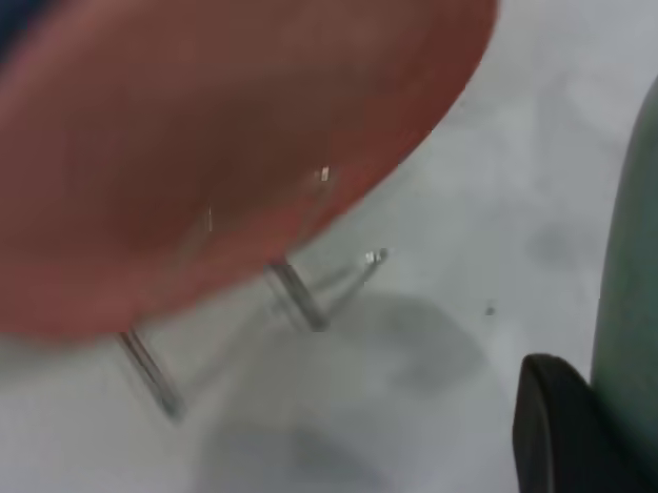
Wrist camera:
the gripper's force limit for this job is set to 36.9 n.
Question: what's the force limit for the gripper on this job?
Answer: 36.9 n

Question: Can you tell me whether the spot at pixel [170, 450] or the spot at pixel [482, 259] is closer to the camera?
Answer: spot at pixel [170, 450]

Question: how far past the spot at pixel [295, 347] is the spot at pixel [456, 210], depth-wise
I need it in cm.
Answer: 8.0

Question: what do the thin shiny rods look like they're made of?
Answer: metal, by the look of it

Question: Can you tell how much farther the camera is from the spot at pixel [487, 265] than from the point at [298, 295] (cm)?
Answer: 5.8

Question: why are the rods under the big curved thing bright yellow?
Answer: they aren't yellow, they're a shiny silver-grey.

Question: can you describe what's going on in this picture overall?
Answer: it's a blurry, tilted view of a big reddish curved shape with shiny metal rods sticking out from under it, above a pale grey surface with some shadows. on the right edge there's a smooth green shape with something black below it.

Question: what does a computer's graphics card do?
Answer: it handles the work of drawing images and video for the screen.

